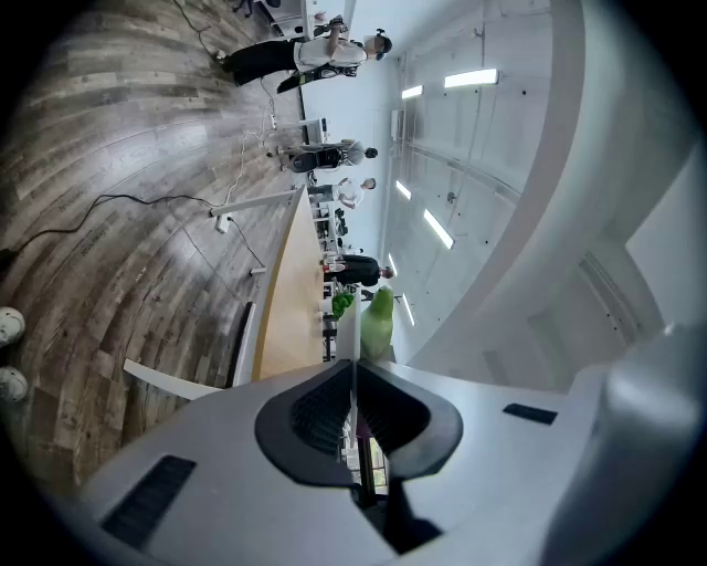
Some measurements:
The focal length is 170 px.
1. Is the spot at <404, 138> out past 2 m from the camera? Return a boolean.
true
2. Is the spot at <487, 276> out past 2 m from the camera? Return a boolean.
false
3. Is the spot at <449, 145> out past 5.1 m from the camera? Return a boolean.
false
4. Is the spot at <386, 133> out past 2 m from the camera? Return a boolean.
true
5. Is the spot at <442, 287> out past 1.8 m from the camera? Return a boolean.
true
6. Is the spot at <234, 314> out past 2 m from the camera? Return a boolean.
false
